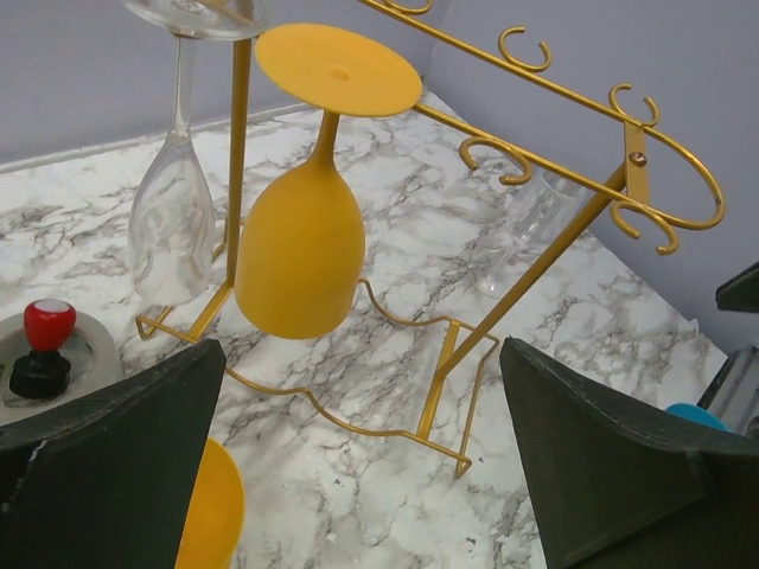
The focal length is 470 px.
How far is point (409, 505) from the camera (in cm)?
43.5
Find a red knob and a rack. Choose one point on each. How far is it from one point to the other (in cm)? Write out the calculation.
Red knob: pixel (48, 326), depth ≈ 36.6 cm
Rack: pixel (557, 243), depth ≈ 30.4 cm
Gap across the image ≈ 38.6 cm
Depth gap = 36.6 − 30.4 = 6.2 cm
Distance = √(gap across the image² + depth gap²) = √(38.6² + 6.2²) = 39.1 cm
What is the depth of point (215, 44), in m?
0.607
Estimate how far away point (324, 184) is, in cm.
25.0
